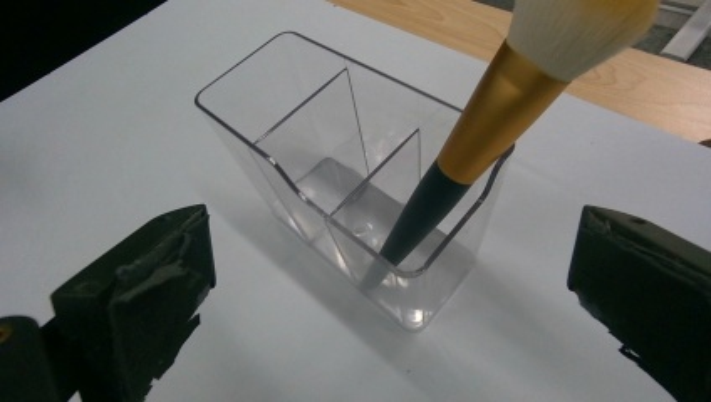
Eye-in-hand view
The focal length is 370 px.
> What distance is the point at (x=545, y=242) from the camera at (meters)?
Looks like 0.207 m.
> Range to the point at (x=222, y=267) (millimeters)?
233 mm.
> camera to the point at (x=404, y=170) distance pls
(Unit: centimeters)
About 17.3 cm from the camera.
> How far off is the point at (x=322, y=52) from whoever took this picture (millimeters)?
I'd say 171 mm.
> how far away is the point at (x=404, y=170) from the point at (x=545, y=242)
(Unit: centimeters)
That's roughly 9.9 cm.
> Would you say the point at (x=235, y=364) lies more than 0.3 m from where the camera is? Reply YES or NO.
NO
